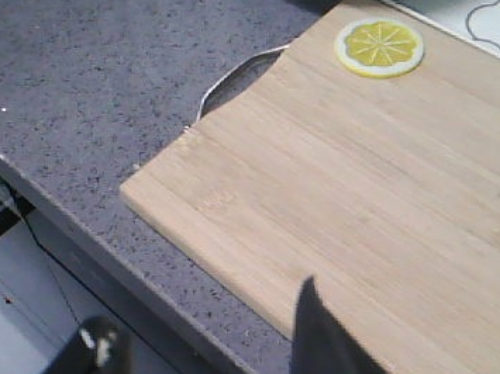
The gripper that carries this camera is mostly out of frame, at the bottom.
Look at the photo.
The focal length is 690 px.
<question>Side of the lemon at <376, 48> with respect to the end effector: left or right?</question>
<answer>right</answer>
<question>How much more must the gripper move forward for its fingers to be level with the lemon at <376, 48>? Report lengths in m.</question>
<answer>0.369</answer>
